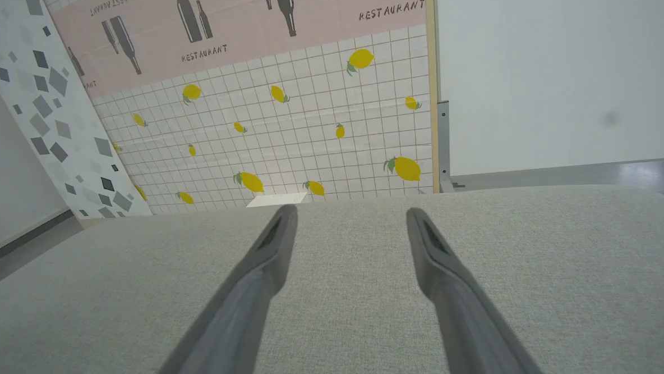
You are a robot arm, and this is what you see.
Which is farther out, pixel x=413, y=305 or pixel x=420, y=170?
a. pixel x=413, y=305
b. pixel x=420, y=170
b
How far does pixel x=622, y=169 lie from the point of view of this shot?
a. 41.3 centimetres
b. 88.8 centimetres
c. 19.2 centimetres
b
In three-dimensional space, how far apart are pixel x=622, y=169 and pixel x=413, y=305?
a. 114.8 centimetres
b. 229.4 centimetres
a
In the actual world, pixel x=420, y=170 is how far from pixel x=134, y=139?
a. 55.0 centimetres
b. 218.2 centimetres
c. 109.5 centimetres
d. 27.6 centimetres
c
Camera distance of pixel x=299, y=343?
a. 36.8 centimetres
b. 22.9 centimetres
b
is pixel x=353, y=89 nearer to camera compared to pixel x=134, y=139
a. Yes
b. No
a
